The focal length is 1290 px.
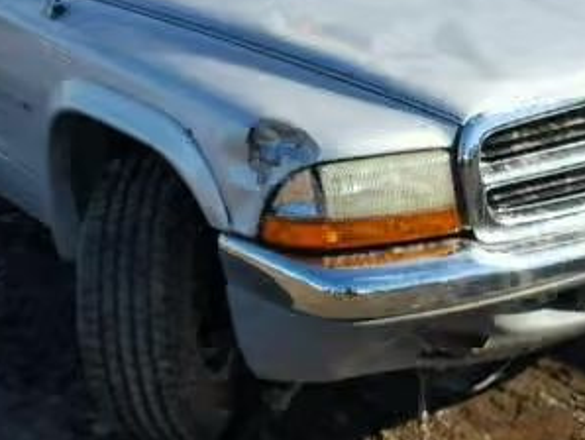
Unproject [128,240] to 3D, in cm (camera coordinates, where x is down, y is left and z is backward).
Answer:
(5, 40, -317)

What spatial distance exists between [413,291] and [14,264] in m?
2.58

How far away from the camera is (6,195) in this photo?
4193 mm

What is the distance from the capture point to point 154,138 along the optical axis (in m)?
3.00

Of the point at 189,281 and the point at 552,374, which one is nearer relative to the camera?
the point at 189,281

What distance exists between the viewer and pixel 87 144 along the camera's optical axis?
3.58 meters

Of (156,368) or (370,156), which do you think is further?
(156,368)

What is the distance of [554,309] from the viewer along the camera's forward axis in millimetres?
2877

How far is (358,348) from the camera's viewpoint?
2799 millimetres

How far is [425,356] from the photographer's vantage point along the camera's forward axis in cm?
286

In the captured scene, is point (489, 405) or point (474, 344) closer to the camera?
point (474, 344)

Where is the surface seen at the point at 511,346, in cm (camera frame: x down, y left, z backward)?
(28, -49, -288)

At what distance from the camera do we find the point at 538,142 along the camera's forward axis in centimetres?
282

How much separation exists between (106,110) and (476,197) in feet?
3.23

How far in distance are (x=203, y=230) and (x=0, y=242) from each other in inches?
89.4

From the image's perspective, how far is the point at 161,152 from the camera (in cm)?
296

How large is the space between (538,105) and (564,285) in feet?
1.30

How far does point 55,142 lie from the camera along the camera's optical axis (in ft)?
11.7

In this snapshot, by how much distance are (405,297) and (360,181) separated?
260 mm

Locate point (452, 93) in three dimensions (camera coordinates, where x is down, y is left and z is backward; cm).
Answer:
(-27, -34, -275)

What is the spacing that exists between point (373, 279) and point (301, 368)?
306mm
